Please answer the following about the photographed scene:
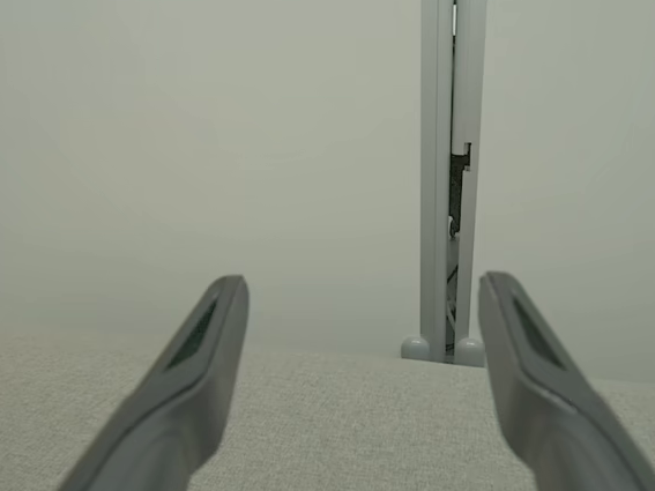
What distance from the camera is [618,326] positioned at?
68.9 centimetres

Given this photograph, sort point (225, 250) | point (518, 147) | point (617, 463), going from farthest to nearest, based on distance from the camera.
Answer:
point (225, 250)
point (518, 147)
point (617, 463)

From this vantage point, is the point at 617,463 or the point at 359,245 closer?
the point at 617,463

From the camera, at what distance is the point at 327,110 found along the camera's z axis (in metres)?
0.70

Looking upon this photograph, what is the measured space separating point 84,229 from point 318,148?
14.74 inches

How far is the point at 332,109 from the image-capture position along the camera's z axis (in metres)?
0.69

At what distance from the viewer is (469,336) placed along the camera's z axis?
2.456 ft

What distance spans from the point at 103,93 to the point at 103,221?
180mm

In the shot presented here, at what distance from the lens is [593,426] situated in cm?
7.2

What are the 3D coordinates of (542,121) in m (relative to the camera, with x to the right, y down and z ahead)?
(0.247, -0.144, 0.640)

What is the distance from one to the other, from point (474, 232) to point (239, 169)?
1.031 ft

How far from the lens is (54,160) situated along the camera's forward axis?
0.81 m

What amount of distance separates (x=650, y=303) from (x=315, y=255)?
42.3 centimetres

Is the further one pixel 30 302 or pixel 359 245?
pixel 30 302

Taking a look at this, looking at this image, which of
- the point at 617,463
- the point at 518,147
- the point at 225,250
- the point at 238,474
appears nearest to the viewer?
the point at 617,463

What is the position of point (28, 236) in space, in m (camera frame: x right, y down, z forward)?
(-0.447, -0.015, 0.867)

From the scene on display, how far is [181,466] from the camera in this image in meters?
0.08

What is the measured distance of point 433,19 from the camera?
2.084 feet

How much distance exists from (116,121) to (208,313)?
0.75 m

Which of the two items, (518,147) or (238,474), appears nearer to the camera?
(238,474)

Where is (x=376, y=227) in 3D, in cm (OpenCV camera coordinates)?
(6.2, -2.6, 72.8)

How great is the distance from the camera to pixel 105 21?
0.73 m

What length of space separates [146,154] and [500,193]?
46.9 centimetres
